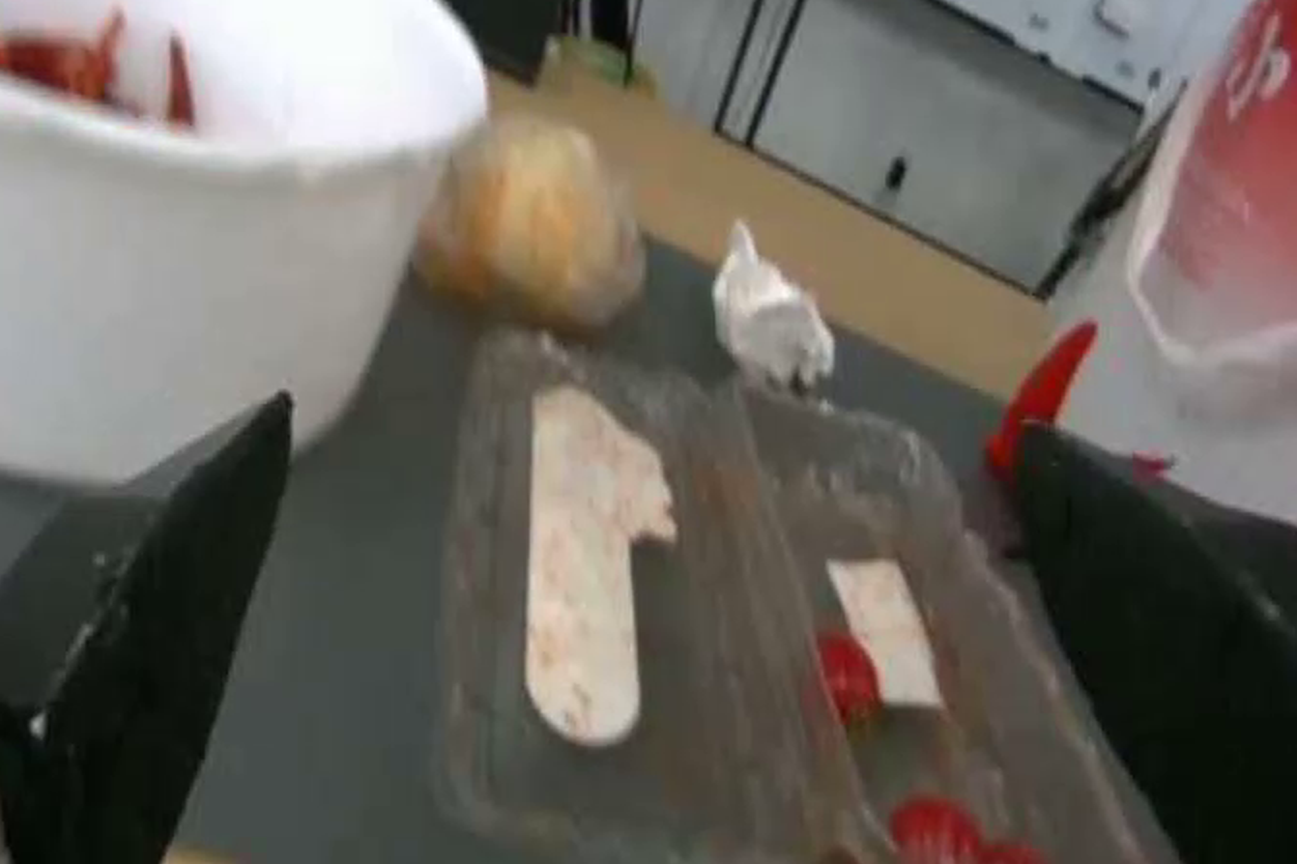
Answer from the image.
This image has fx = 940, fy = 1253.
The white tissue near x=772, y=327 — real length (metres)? approx. 0.07 metres
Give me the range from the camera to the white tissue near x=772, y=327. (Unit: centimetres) approx. 46 centimetres
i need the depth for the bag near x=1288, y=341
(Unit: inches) approx. 13 inches
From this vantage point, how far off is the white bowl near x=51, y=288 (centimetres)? approx. 22 centimetres
